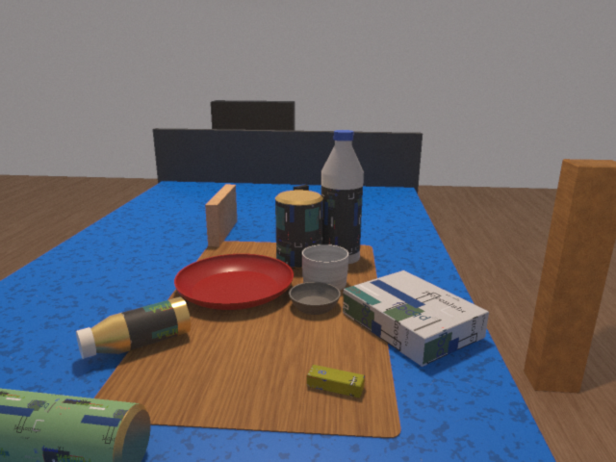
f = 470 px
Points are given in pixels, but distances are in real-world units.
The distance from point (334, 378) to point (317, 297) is 19 cm.
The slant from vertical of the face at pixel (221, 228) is 1 deg.
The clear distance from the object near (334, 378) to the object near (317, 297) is 12 cm.
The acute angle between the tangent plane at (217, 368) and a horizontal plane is 0 deg.
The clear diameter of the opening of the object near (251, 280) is 16 cm.
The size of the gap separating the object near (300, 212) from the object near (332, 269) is 2 cm.
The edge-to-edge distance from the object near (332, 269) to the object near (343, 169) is 4 cm.
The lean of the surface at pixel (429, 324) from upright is 90 deg.
